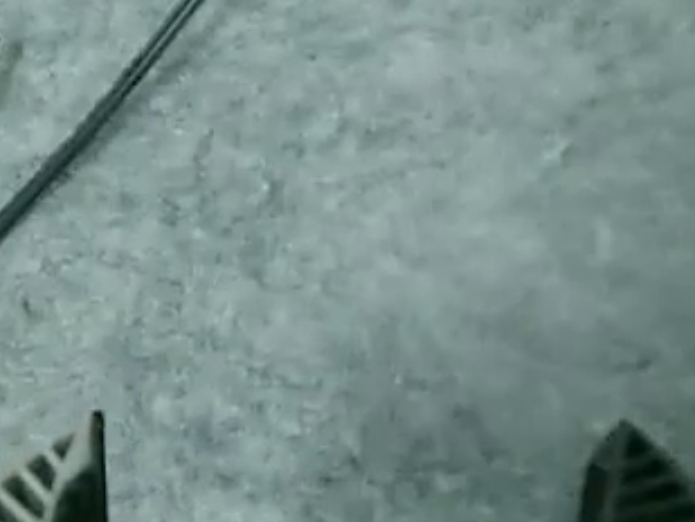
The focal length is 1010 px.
For this image, determine the depth of point [61, 309]. In cm, please.
Answer: 20.3 centimetres
point [223, 309] further than 8.5 centimetres from cam
Answer: Yes
Depth to point [657, 120], please. In cm, please.
Answer: 21.1 centimetres
Looking at this photo, what's the depth of point [165, 487] (cm)?
Answer: 19.2 centimetres
Find the depth of point [581, 217]. In cm, please.
Answer: 20.6 centimetres
What distance is point [88, 343] from the camera at (cm)?
Answer: 20.0 centimetres
